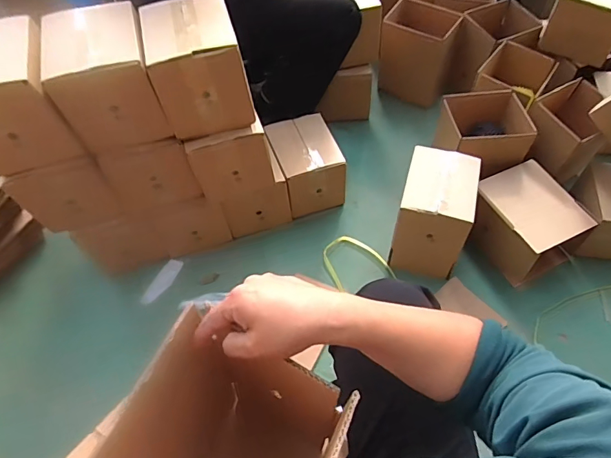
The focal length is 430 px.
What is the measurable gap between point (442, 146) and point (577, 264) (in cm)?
47.6

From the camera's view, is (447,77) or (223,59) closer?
(223,59)

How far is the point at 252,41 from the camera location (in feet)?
4.23

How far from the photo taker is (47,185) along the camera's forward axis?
907mm

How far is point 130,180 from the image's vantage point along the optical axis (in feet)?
3.14

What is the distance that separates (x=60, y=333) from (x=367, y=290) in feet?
2.60

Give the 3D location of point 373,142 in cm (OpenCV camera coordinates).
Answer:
(22.2, -27.1, 137.8)

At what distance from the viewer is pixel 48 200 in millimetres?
933

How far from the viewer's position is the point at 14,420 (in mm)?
931

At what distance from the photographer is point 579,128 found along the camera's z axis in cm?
107.8

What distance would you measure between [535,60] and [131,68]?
111.3cm

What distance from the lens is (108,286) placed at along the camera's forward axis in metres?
1.11

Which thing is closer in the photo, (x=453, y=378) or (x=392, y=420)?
(x=453, y=378)

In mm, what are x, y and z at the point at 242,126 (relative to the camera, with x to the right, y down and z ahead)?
(-120, -203, 914)

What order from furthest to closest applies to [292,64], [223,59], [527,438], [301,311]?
1. [292,64]
2. [223,59]
3. [301,311]
4. [527,438]

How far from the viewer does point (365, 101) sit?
1.43 m

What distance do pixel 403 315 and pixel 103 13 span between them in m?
0.82

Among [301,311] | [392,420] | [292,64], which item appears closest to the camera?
[301,311]

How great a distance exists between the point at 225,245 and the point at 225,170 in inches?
9.89

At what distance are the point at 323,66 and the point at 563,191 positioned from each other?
0.73 meters

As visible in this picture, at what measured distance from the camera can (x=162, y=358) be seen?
378 mm

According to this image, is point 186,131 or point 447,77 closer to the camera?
point 186,131

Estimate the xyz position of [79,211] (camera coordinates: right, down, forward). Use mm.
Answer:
(-458, -32, 967)
